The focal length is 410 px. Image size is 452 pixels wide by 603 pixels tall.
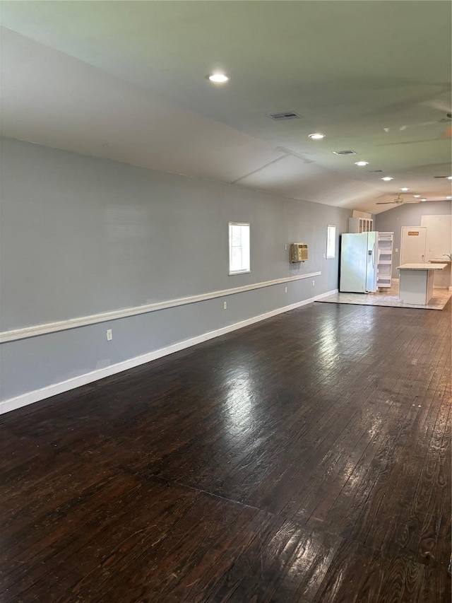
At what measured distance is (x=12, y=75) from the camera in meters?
2.64

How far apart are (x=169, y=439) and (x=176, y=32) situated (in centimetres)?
265

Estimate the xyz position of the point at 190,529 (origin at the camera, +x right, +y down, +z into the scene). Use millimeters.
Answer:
(-183, 1169, 2086)

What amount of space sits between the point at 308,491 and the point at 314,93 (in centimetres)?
289

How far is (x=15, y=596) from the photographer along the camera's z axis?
170 centimetres

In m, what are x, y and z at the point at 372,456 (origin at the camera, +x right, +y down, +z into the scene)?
(1.01, 1.06, 2.79)

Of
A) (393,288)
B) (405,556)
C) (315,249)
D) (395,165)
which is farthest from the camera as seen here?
(393,288)

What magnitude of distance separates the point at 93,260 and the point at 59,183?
2.65 ft

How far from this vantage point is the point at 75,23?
2.16m

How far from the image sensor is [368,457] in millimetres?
2777

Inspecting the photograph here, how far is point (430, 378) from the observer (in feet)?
14.2

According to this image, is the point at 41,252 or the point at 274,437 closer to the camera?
the point at 274,437

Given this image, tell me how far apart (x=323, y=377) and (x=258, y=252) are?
3400 millimetres

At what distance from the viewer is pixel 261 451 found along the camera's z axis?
286 cm

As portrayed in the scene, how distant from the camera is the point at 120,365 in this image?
4.63 metres

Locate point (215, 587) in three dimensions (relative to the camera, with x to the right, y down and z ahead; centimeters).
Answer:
(-4, 121, 172)

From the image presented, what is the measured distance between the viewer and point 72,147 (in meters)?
3.83

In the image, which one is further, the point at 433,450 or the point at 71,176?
the point at 71,176

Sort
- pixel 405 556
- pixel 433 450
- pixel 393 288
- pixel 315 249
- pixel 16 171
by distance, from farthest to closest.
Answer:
pixel 393 288 > pixel 315 249 > pixel 16 171 > pixel 433 450 > pixel 405 556

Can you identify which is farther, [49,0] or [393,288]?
[393,288]

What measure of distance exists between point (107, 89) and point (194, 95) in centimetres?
67

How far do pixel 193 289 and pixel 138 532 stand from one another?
3901 millimetres

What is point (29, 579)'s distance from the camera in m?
1.79
